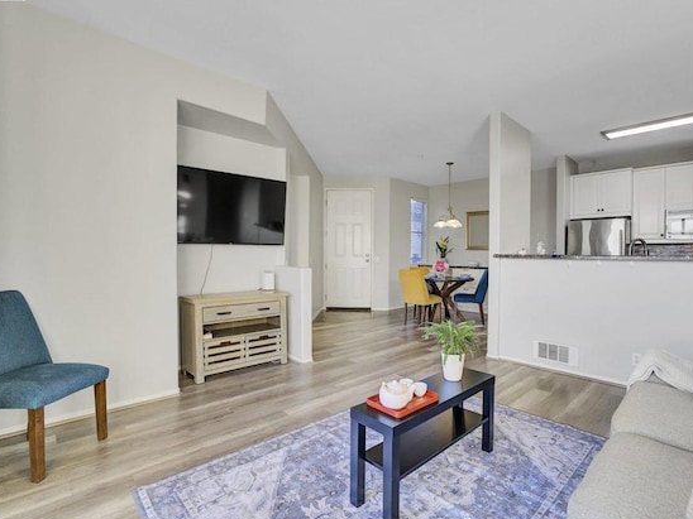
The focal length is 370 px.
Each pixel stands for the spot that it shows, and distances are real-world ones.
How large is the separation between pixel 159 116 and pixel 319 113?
1.73m

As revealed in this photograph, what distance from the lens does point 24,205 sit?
2410mm

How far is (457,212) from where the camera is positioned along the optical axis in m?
7.49

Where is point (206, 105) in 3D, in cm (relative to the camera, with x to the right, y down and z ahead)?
(-115, -128, 314)

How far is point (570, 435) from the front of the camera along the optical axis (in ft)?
7.20

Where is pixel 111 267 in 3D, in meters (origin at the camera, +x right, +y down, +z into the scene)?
(-1.65, 0.05, 2.72)

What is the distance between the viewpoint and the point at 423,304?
558 centimetres

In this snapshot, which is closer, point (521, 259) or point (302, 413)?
point (302, 413)

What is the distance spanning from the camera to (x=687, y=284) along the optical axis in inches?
108

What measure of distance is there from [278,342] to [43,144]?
2.35m

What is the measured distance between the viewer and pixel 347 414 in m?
2.55

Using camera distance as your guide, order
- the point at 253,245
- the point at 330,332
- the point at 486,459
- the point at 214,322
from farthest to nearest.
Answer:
the point at 330,332, the point at 253,245, the point at 214,322, the point at 486,459

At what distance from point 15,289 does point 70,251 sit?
353 mm

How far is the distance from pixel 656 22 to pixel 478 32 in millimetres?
1139

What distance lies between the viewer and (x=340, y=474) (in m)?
1.88

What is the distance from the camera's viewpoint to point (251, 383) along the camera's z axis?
321 centimetres

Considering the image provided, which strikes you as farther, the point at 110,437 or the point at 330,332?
the point at 330,332

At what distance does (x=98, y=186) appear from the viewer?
2657 millimetres

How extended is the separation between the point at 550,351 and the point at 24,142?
4.44m

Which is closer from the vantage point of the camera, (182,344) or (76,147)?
(76,147)

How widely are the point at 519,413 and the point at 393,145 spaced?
386cm

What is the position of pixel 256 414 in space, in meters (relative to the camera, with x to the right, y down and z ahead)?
(-0.61, 1.07, 2.59)

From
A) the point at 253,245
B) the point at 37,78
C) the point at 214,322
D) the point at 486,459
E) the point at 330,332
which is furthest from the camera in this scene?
the point at 330,332
